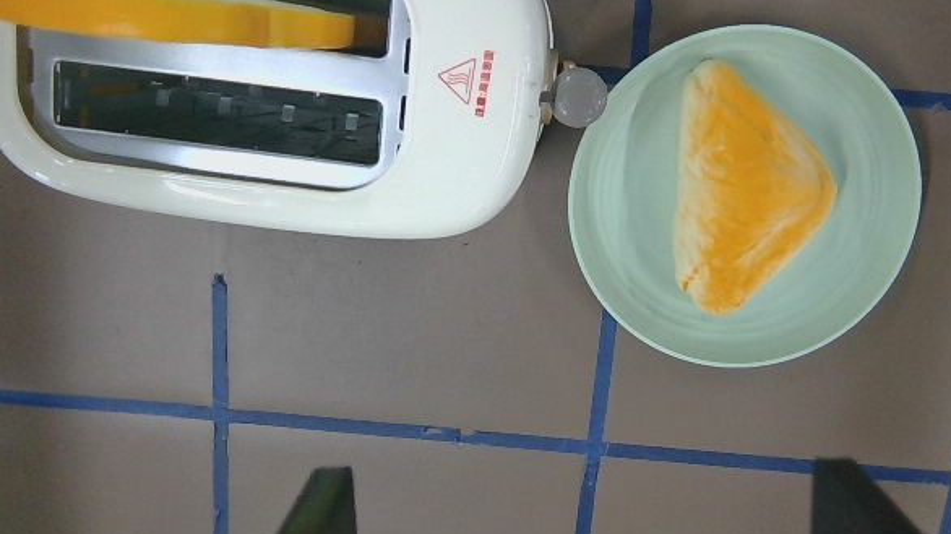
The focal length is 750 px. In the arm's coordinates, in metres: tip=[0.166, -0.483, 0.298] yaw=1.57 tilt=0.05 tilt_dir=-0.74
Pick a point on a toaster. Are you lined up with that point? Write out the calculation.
Toaster: at (398, 133)
Spot straight below the gripper: (559, 229)
Error right in the image ≈ -0.064 m
Error up in the image ≈ 0.067 m
Image right, in the arm's axes = (cos(yaw), sin(yaw)) = (cos(1.57), sin(1.57)) = (0.001, 1.000)
Image up, in the arm's axes = (-sin(yaw), cos(yaw)) = (-1.000, 0.001)
Move = error right × image right + error up × image up = -0.064 × (0.001, 1.000) + 0.067 × (-1.000, 0.001) = (-0.067, -0.064) m
Goal = tip + move = (0.166, -0.483) + (-0.067, -0.064) = (0.099, -0.547) m
Length of the move = √((-0.067)² + (-0.064)²) = 0.093 m
Lined up (within 0.02 m)? 0.093 ≥ 0.02, so no
